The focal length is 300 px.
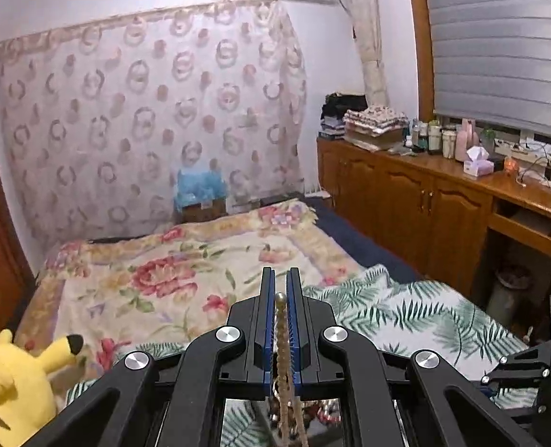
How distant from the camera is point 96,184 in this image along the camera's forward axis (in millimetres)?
1765

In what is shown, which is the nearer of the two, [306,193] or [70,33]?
[70,33]

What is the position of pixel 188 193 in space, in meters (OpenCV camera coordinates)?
(-0.615, -0.205, 2.005)

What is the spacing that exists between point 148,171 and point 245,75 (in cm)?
96.6

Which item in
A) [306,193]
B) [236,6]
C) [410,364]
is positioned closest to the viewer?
[410,364]

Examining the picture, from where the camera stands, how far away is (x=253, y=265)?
44.79 inches

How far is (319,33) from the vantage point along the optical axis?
1.953 meters

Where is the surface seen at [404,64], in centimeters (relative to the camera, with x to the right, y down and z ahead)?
(91.5, -111.4, 172.0)

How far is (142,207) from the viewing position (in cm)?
196.0

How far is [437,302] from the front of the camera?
46.0cm

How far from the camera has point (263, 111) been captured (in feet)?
6.681

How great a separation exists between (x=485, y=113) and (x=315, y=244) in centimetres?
130.3

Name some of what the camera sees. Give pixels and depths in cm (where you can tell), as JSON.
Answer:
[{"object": "floral cover", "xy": [185, 280], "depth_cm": 107.1}, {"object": "yellow plush toy", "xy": [4, 394]}, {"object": "beaded gold necklace", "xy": [287, 409]}]

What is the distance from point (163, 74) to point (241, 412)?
1.984 m

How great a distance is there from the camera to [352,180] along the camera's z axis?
2007 millimetres

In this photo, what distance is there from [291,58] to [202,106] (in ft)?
2.499

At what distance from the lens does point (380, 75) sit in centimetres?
187.5
